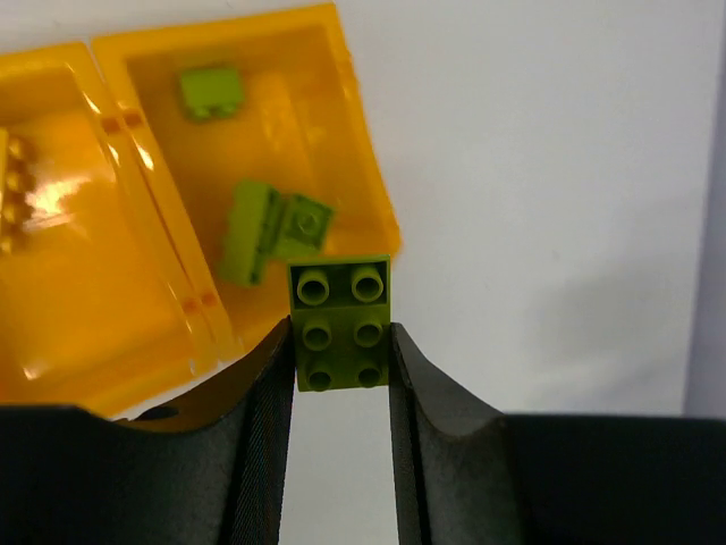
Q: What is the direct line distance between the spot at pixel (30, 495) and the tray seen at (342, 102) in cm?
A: Measured point to point, the spot at pixel (30, 495) and the tray seen at (342, 102) are 23.6 cm apart.
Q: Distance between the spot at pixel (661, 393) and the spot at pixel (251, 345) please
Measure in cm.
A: The 3D distance between the spot at pixel (661, 393) and the spot at pixel (251, 345) comes to 58.3 cm.
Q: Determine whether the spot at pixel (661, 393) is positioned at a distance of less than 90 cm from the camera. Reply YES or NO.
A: YES.
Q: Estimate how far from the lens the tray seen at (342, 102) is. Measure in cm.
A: The distance between the lens and the tray seen at (342, 102) is 24.3 cm.
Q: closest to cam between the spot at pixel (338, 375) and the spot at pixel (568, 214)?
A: Comparing how far the spot at pixel (338, 375) and the spot at pixel (568, 214) are from the camera, the nearer is the spot at pixel (338, 375).
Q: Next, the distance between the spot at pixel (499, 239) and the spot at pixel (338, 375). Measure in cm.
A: The real-world distance between the spot at pixel (499, 239) and the spot at pixel (338, 375) is approximately 30.8 cm.
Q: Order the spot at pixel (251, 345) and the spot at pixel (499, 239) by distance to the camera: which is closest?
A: For the spot at pixel (251, 345) versus the spot at pixel (499, 239), closer to the camera is the spot at pixel (251, 345).
